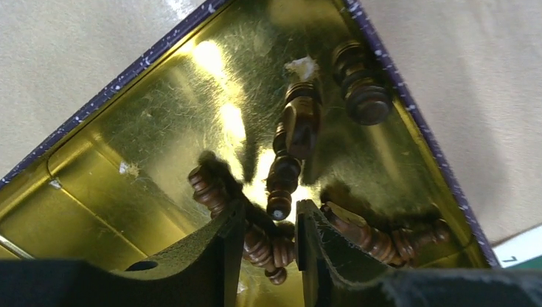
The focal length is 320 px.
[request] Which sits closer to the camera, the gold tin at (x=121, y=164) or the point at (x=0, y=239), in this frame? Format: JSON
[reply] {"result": "point at (x=0, y=239)"}
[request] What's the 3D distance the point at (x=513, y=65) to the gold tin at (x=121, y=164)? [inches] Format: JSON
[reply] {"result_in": 7.3}
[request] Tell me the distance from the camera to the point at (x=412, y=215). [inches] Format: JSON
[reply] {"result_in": 6.3}
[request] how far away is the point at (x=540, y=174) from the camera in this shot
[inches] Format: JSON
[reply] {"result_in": 5.7}
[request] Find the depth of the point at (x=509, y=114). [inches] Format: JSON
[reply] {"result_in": 5.2}
